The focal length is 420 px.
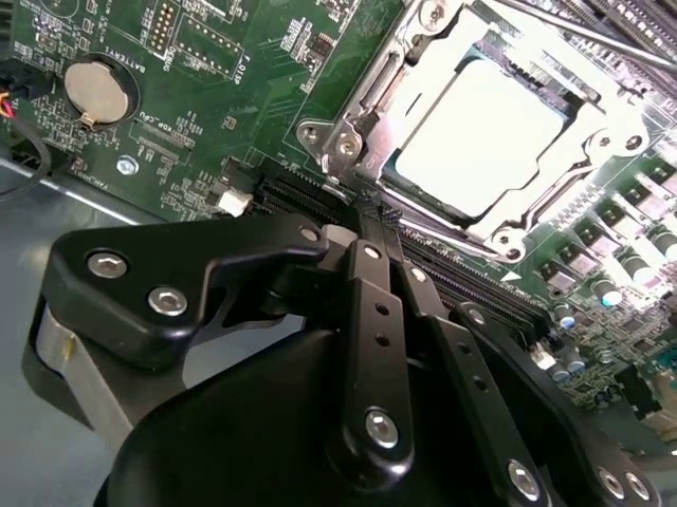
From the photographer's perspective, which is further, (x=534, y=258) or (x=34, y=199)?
(x=534, y=258)

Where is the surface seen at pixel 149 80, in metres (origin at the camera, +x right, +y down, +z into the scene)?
(-0.061, -0.056, 0.136)

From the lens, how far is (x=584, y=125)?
13.2 centimetres

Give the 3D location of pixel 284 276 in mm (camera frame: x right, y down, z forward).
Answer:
(-13, 6, 105)

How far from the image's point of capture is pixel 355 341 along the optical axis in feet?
0.256

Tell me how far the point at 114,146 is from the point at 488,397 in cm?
14.6

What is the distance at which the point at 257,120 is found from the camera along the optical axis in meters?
0.143

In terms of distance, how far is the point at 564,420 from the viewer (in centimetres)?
8.8

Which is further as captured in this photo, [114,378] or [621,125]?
[621,125]

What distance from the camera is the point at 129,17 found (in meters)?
0.126

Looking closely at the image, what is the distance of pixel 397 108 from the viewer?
0.429 ft

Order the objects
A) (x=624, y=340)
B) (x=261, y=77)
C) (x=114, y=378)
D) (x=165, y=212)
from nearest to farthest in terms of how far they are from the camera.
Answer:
1. (x=114, y=378)
2. (x=261, y=77)
3. (x=165, y=212)
4. (x=624, y=340)

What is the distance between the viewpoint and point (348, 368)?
0.235 ft

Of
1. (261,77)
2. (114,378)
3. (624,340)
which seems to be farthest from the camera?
(624,340)

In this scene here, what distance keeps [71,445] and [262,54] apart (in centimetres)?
25.8

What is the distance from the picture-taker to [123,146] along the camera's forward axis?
0.151 m

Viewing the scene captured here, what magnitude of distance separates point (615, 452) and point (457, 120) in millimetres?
96

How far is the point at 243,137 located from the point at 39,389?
3.83 inches

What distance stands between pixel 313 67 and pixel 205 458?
11.5cm

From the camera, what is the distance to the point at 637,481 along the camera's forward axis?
0.263 feet

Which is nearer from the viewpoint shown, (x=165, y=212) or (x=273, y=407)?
(x=273, y=407)

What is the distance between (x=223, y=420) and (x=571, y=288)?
0.167 meters

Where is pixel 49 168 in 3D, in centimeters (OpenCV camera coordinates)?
(-9.7, -2.8, 14.0)
